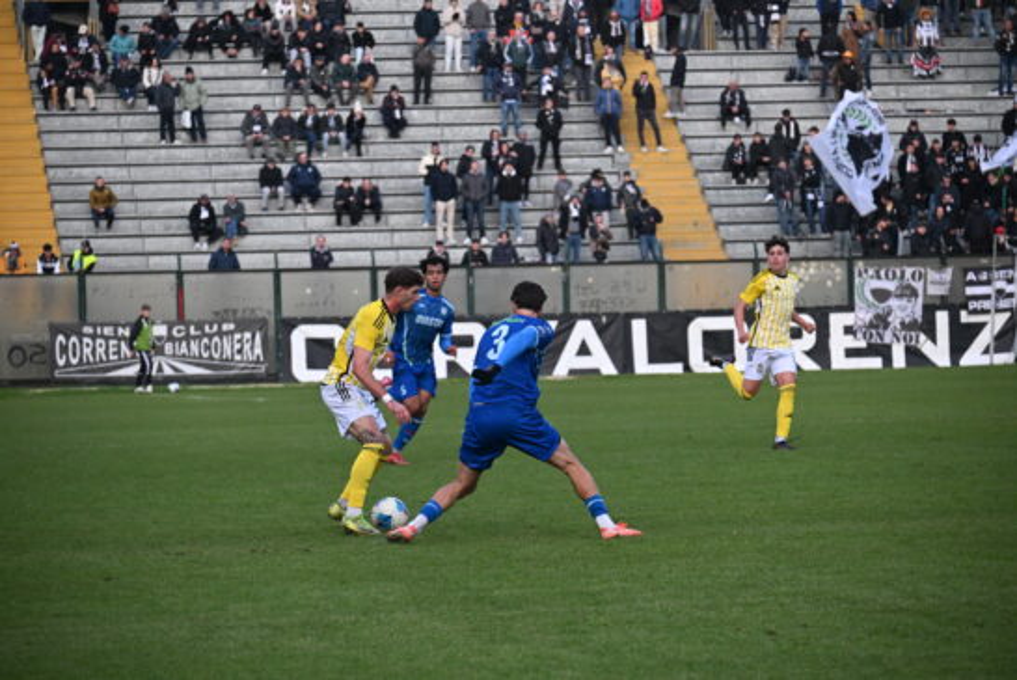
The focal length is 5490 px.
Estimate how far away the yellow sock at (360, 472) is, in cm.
3280.0
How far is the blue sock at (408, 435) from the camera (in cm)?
4380.0
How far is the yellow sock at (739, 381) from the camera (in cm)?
4540.0
